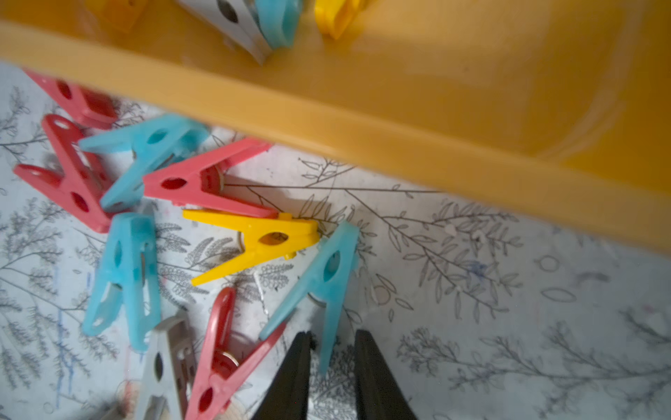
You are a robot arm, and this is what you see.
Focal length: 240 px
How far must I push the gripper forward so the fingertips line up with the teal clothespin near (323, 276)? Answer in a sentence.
Looking down the gripper's axis, the fingertips are behind the teal clothespin near (323, 276) by 1 cm.
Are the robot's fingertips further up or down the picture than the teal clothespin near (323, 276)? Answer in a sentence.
The robot's fingertips are further down in the picture.
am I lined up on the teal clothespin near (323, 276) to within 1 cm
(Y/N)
N
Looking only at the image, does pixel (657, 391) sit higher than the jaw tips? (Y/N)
N.
